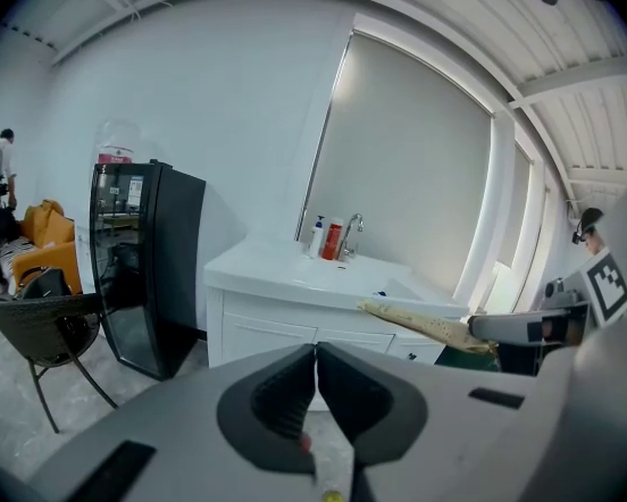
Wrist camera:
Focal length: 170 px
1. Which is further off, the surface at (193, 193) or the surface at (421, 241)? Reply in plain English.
Of the surface at (193, 193) and the surface at (421, 241), the one with the larger depth is the surface at (421, 241).
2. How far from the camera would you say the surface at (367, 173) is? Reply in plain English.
The surface at (367, 173) is at a depth of 1.039 meters.
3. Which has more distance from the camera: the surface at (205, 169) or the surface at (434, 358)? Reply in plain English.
In this photo, of the surface at (434, 358) and the surface at (205, 169), the more distant one is the surface at (205, 169).
